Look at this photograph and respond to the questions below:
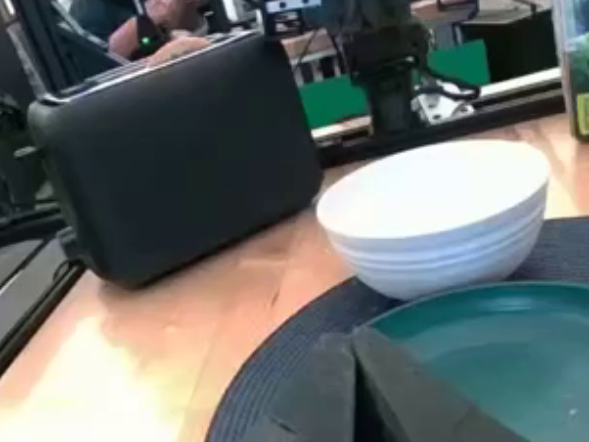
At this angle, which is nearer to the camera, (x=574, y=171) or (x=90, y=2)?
(x=574, y=171)

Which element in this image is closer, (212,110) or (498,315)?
(498,315)

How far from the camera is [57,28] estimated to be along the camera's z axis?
28.14 inches

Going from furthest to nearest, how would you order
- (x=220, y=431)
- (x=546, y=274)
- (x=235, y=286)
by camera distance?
1. (x=235, y=286)
2. (x=546, y=274)
3. (x=220, y=431)

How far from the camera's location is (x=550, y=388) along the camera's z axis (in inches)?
11.84

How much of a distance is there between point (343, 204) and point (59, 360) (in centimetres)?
25.8

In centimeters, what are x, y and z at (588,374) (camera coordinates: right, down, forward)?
(14.0, 7.4, 30.2)

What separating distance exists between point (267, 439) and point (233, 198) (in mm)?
539

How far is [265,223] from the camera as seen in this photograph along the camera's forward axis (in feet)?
2.05

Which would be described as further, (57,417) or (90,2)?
(90,2)

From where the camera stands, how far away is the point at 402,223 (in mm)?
433

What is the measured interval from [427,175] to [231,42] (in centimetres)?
23.2

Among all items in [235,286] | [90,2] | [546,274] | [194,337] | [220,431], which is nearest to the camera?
[220,431]

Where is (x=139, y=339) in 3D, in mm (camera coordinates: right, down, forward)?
(-122, 93, 490)

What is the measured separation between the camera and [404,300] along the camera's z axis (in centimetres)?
41.6

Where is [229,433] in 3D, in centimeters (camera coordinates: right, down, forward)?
(-3.6, 11.8, 34.4)

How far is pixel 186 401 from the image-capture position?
0.39 meters

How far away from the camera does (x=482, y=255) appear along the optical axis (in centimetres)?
37.2

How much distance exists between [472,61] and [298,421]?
2.22 meters

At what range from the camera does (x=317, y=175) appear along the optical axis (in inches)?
25.58

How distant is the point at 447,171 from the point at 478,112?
316 millimetres

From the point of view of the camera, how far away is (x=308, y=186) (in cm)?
64.4

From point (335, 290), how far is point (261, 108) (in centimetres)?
21.0
